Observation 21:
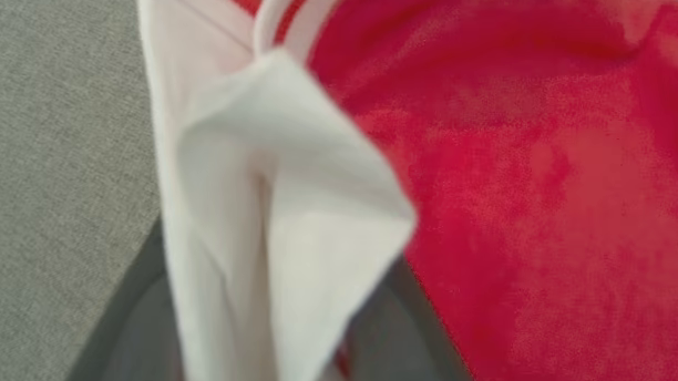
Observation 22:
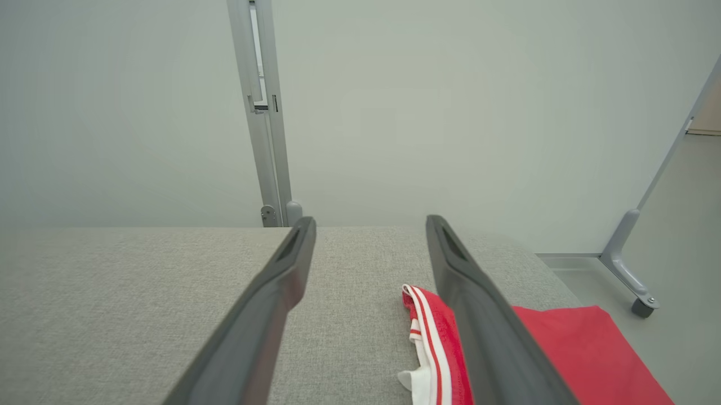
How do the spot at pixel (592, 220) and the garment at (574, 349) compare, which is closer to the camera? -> the garment at (574, 349)
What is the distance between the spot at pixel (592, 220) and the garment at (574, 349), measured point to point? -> about 739mm
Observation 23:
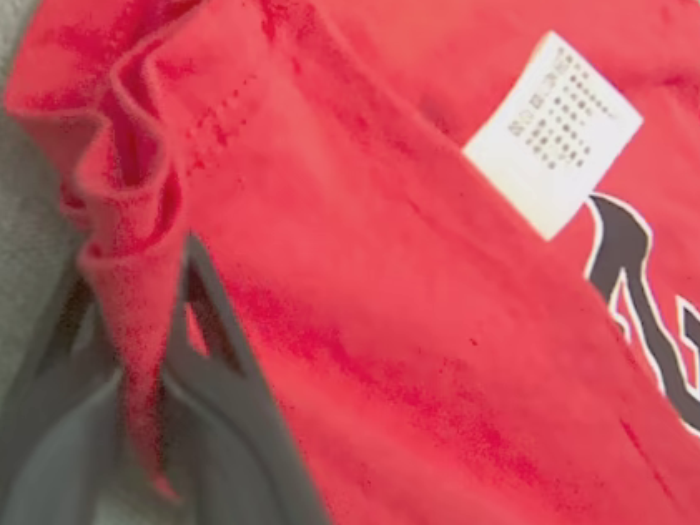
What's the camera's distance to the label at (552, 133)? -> about 166mm
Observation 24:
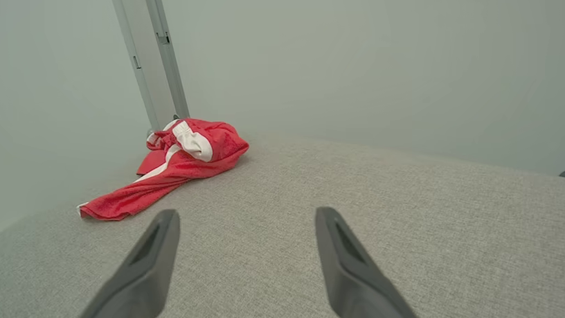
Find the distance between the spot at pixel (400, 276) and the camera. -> about 254mm
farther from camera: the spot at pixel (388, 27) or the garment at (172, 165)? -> the spot at pixel (388, 27)
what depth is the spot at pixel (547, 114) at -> about 613mm
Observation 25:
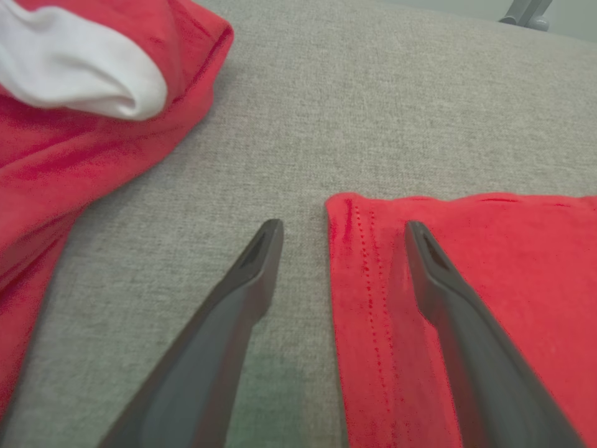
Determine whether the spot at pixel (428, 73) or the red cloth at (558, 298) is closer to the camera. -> the red cloth at (558, 298)
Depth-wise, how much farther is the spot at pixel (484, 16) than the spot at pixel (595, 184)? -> about 324mm
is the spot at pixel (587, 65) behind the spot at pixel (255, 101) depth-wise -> yep
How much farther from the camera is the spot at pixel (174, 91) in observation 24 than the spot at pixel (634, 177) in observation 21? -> 959mm
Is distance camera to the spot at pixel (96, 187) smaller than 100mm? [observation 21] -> nope
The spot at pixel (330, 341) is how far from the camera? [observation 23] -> about 134mm
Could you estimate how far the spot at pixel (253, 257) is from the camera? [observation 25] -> about 91mm
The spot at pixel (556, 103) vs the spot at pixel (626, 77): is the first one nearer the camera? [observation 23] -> yep
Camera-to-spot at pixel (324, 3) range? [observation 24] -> about 736mm
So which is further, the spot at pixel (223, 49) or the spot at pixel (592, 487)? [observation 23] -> the spot at pixel (592, 487)
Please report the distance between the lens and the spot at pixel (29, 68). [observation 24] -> about 741mm
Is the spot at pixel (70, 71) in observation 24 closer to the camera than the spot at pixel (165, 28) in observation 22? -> nope
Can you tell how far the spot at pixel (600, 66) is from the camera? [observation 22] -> about 580mm
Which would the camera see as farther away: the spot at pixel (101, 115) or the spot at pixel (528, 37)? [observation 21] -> the spot at pixel (101, 115)
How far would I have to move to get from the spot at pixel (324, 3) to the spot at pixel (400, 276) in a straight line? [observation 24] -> about 624mm
